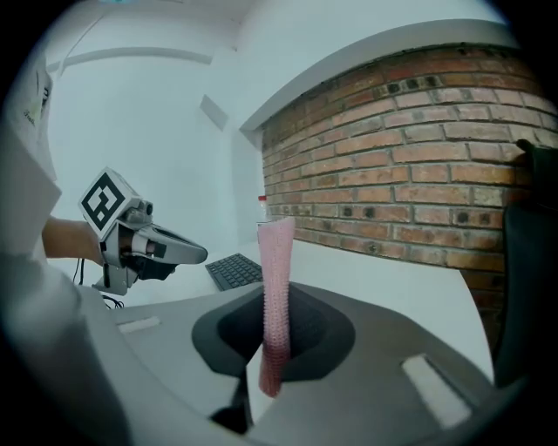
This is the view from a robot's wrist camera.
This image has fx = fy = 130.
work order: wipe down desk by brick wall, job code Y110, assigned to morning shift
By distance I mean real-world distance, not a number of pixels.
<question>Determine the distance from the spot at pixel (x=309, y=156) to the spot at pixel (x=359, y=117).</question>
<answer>0.251 metres</answer>
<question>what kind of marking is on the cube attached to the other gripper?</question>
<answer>a black and white square marker</answer>
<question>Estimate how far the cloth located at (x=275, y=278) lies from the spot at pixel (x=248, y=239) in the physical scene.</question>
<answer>0.741 metres</answer>
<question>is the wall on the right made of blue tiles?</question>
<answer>no, it's made of reddish-brown bricks.</answer>
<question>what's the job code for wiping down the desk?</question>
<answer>Y110</answer>
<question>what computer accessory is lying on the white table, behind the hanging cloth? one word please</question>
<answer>keyboard</answer>
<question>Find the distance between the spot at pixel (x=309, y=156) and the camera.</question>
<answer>0.535 metres</answer>
